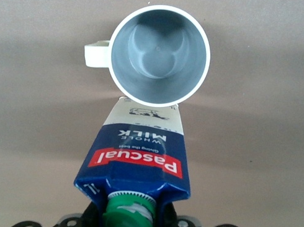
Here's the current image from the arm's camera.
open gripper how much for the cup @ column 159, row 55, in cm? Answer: 8.0
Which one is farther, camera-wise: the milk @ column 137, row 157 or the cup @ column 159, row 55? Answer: cup
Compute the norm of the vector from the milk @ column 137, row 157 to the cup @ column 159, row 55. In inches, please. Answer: 6.5
